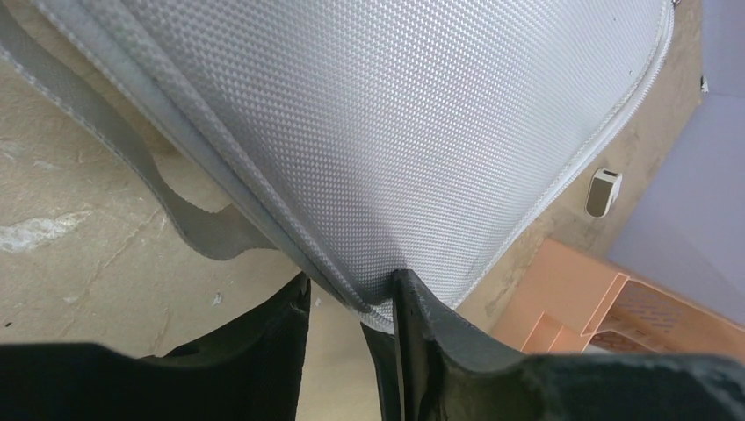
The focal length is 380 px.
Check whether the grey carry strap at x=220, y=234 sits less than 200 mm away from the jaw tips.
Options: No | Yes
Answer:
Yes
